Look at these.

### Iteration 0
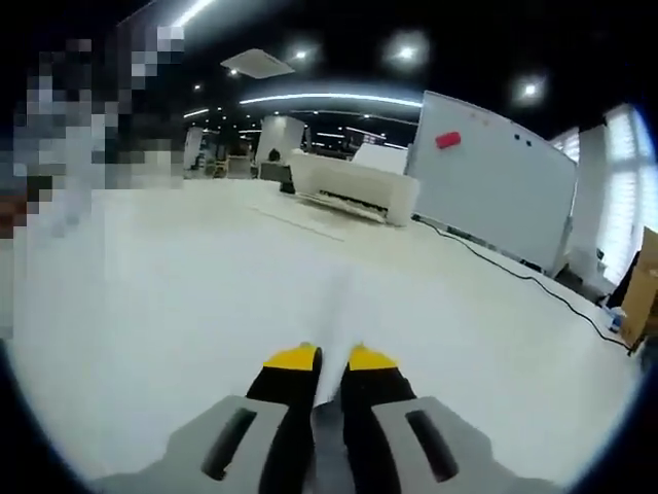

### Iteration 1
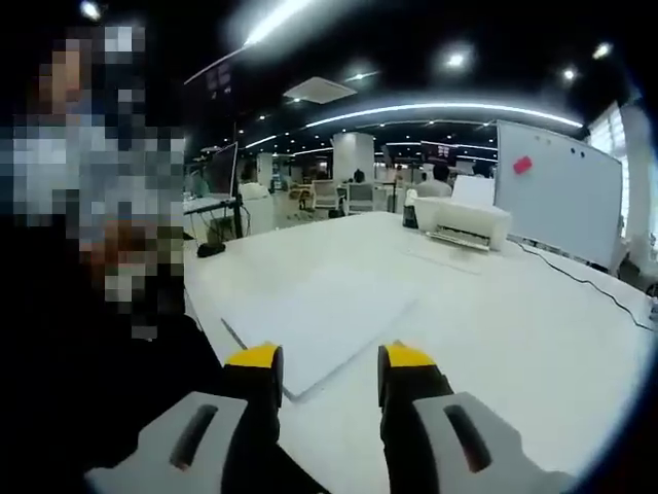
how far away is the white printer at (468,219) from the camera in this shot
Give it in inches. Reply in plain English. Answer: Looks like 28.7 in.
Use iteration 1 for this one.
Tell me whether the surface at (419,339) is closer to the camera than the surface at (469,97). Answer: Yes
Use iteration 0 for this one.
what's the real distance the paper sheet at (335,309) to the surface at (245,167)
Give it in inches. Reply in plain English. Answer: Somewhere around 147.6 in.
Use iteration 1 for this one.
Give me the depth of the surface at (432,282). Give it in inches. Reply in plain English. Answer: 18.1 in from the camera.
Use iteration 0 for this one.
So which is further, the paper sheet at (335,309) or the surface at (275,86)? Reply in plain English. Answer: The more distant is the surface at (275,86).
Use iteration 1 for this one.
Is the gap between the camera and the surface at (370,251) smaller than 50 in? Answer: Yes
